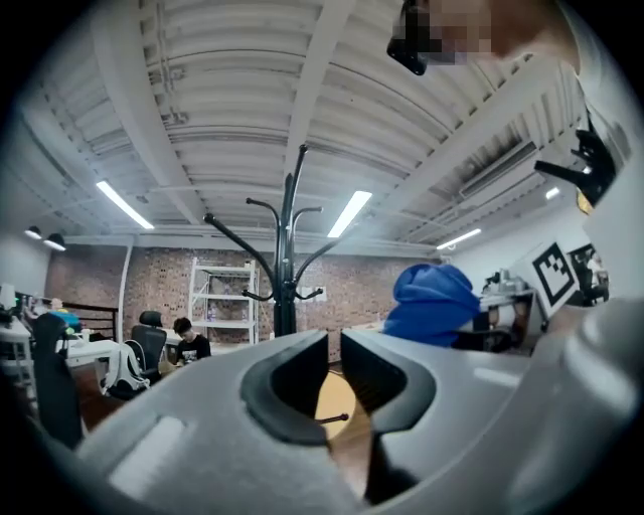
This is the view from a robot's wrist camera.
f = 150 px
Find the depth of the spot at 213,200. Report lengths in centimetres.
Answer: 192.0 centimetres.
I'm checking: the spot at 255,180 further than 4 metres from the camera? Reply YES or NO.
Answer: NO.
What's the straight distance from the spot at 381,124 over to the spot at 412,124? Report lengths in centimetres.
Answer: 29.3 centimetres.
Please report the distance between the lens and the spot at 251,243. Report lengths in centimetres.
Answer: 250.9 centimetres.
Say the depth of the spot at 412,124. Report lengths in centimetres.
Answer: 101.9 centimetres.
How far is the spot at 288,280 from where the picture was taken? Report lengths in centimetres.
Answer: 32.8 centimetres.
